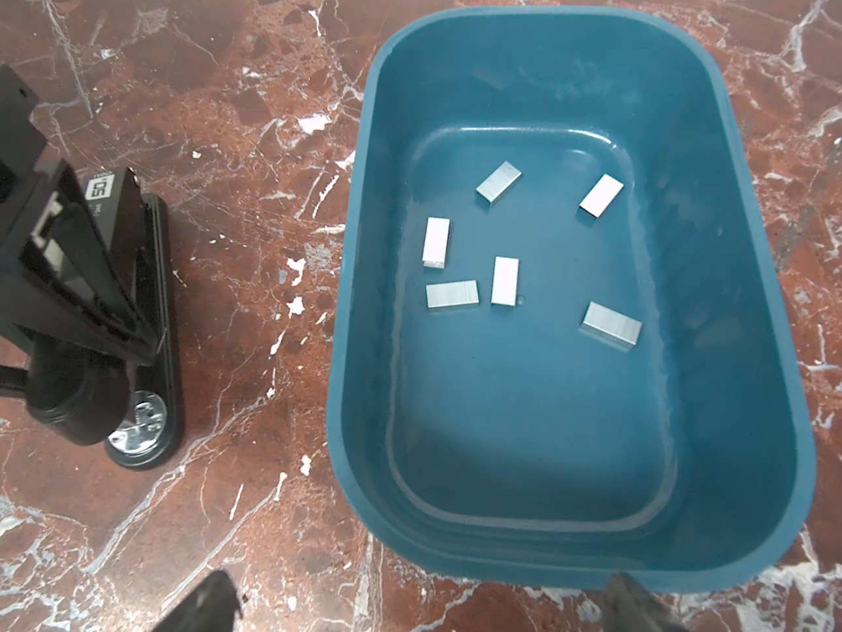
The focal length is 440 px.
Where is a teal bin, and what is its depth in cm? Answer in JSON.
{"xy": [344, 352], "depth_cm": 16.3}
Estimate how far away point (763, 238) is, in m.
0.173
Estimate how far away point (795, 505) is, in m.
0.139
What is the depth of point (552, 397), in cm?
21.8
